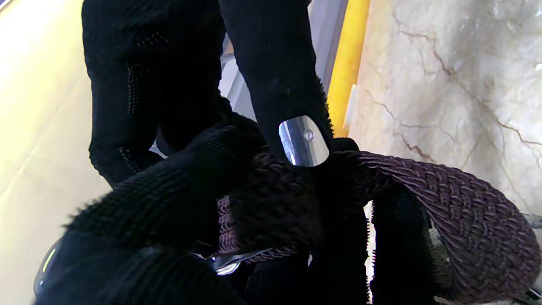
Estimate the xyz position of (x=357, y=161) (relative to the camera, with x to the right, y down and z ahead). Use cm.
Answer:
(3.2, 0.3, 9.7)

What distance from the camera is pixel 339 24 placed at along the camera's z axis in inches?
25.65

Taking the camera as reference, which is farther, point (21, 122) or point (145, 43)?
point (21, 122)

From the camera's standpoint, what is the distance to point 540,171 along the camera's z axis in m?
0.166

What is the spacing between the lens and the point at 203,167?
75 mm

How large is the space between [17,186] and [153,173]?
0.422 m

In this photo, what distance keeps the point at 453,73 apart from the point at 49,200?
20.57 inches

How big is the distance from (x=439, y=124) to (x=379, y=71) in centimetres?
25.3

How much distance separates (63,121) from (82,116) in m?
0.026

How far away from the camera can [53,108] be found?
0.399 meters

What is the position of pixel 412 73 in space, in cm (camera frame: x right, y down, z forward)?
(19.8, -11.0, 37.3)

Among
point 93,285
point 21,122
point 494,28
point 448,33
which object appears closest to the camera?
point 93,285

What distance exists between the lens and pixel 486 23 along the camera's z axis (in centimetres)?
25.9

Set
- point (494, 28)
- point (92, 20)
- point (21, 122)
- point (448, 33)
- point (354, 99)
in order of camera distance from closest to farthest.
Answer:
point (92, 20)
point (494, 28)
point (448, 33)
point (21, 122)
point (354, 99)

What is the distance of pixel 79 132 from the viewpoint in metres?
0.398

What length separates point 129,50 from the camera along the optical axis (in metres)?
0.099

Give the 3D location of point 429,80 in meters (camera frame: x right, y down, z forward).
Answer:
(0.193, -0.087, 0.326)

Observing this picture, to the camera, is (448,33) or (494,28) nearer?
(494,28)

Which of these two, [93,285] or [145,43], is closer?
[93,285]

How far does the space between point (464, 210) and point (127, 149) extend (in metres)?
0.123

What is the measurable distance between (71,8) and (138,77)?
1.683 feet

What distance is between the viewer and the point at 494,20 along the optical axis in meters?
0.249

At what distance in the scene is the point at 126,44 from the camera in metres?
0.098
